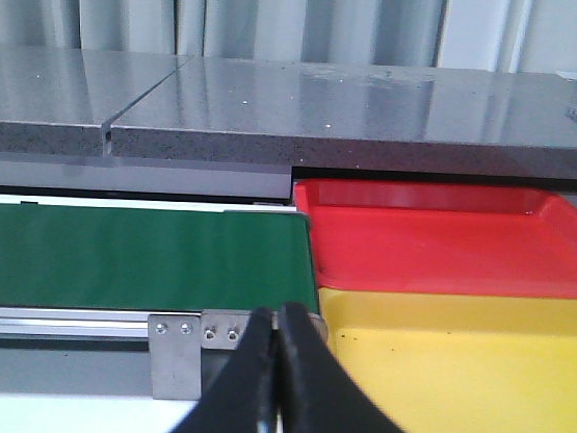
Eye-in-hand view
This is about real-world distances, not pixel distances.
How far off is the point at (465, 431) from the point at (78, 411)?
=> 0.250m
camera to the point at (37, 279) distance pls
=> Approximately 0.346m.
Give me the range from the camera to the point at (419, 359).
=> The camera is 0.396m from the point at (419, 359).
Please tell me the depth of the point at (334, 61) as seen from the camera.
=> I'd estimate 1.230m.
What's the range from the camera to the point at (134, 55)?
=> The camera is 1.102m from the point at (134, 55).
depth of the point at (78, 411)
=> Looks like 0.336m.
